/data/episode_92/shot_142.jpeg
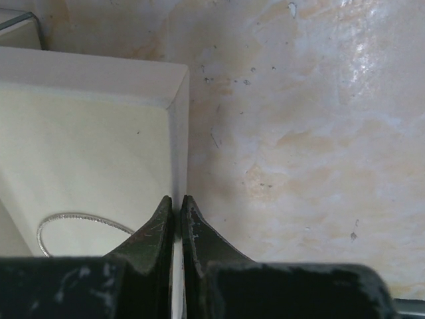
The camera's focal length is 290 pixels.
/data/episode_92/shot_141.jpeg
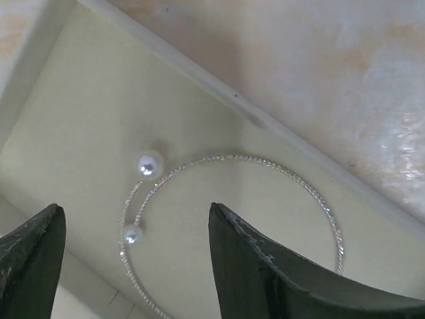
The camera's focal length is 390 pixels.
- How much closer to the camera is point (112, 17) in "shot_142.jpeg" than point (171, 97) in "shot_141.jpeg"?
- 0.046m.
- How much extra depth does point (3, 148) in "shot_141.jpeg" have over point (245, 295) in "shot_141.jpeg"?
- 0.107m.
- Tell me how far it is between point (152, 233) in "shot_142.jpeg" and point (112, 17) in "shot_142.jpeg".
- 0.113m.
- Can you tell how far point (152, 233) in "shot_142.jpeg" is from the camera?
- 0.092m.
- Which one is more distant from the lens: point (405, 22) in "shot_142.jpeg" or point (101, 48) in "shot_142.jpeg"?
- Point (101, 48) in "shot_142.jpeg".
